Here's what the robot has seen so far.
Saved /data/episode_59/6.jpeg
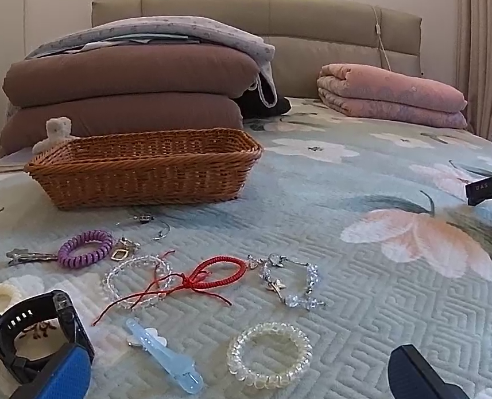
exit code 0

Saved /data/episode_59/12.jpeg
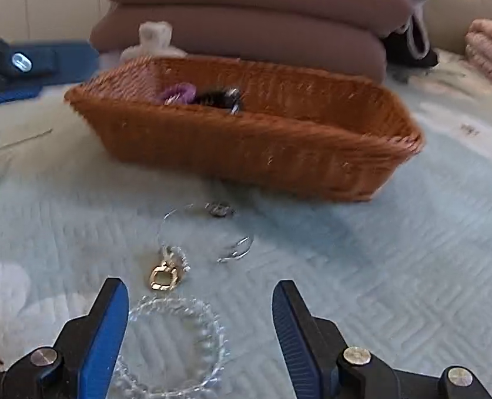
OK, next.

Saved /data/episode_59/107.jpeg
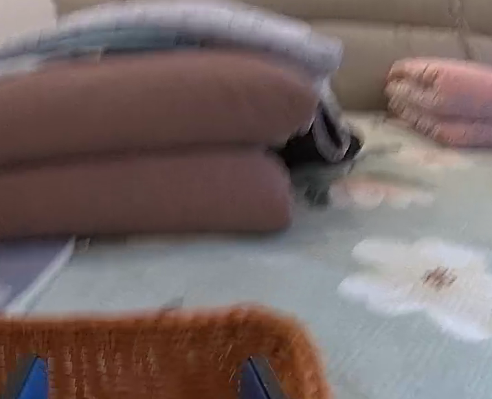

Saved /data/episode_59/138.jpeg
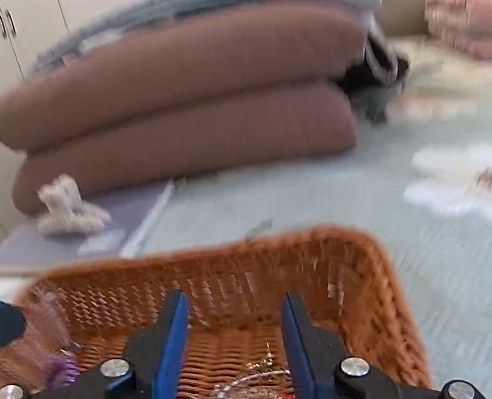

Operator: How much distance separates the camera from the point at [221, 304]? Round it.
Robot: 0.25 m.
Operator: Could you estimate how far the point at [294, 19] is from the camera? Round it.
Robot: 0.44 m.
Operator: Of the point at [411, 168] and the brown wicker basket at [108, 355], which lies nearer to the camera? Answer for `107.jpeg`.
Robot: The brown wicker basket at [108, 355].
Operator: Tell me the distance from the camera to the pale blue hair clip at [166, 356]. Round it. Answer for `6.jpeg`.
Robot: 0.19 m.
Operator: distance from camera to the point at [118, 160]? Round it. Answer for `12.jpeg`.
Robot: 0.30 m.
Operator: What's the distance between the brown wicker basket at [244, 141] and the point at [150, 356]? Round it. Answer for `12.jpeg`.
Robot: 0.15 m.
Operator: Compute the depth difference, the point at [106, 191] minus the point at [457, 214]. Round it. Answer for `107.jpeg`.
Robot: -0.09 m.
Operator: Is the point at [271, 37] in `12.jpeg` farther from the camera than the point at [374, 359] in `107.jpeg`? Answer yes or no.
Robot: Yes.
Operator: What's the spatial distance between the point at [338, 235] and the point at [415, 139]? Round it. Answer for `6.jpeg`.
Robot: 0.83 m.
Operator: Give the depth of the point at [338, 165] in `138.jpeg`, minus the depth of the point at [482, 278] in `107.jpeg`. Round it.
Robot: 0.07 m.
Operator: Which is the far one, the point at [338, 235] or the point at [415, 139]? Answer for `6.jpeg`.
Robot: The point at [415, 139].
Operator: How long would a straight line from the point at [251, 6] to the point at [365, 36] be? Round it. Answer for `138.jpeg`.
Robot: 0.17 m.
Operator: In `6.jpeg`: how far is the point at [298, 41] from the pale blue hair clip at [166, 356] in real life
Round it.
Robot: 1.89 m.
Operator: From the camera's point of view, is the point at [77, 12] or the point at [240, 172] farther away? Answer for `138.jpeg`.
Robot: The point at [77, 12].
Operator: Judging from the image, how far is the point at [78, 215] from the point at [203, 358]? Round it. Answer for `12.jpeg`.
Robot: 0.14 m.
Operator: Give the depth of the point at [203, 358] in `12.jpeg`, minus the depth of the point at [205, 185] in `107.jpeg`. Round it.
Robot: -0.34 m.
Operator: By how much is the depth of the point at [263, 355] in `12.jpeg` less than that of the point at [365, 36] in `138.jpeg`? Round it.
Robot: 0.28 m.
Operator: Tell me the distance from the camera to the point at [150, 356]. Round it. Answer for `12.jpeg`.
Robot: 0.15 m.
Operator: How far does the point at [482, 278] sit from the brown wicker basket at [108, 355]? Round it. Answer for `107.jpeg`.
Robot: 0.37 m.
